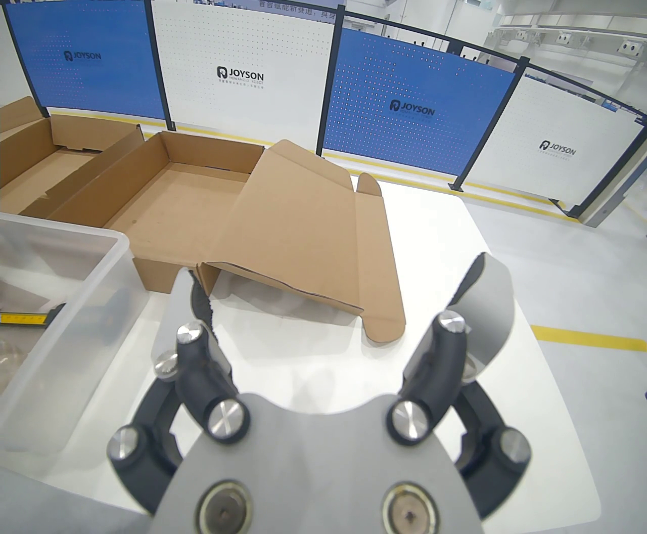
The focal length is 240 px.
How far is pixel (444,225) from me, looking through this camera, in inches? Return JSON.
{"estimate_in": 19.8}

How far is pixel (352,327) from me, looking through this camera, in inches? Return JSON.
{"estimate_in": 12.4}

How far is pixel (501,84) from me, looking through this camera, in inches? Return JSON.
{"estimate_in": 71.9}

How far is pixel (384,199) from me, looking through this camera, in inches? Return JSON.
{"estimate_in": 21.0}

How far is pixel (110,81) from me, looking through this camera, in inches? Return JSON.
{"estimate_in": 82.3}

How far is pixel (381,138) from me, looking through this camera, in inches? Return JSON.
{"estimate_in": 89.7}

